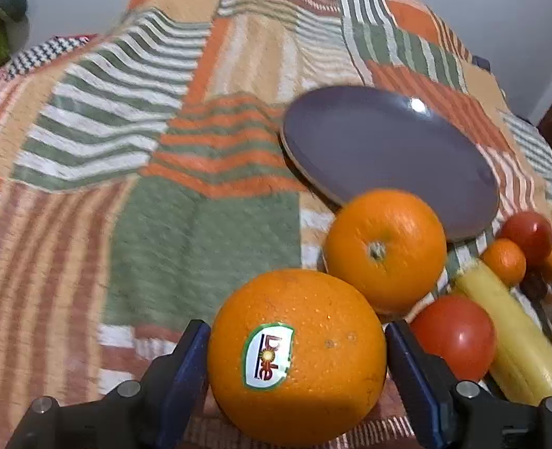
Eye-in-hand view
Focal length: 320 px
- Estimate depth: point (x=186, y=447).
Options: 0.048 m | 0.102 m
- 0.102 m
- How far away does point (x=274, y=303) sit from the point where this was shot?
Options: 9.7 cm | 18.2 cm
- 9.7 cm
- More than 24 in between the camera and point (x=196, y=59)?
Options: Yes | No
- No
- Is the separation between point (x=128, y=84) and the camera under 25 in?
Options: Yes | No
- Yes
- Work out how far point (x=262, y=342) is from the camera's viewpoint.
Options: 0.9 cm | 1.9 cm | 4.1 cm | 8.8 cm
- 8.8 cm
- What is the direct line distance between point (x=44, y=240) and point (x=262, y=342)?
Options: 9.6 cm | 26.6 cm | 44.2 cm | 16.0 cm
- 16.0 cm
